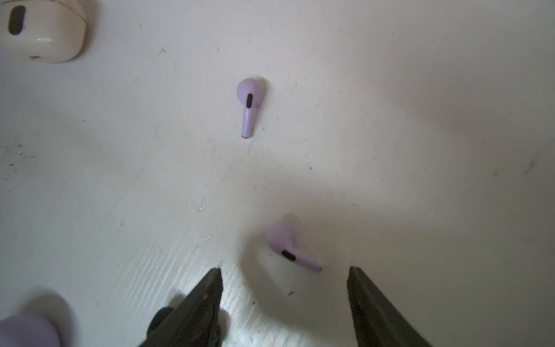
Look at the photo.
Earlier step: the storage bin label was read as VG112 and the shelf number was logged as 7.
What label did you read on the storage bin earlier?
The storage bin label was VG112.
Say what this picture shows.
It shows two light purple wireless earbuds on a pale surface, seen from above a dark gripper, with a few other objects partly in view.
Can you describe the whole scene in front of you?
I'm looking down at a pale, slightly marked surface with two small purple earbuds lying apart on it. A cream-coloured object with a dark oval mark is partly visible at the top left, and a purple object and a dark object are at the lower left. The dark fingers of my gripper reach in from the bottom edge.
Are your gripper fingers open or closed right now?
My gripper fingers are open, with a gap between them.
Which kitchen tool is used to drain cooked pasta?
A colander
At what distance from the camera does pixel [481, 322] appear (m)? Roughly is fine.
0.10
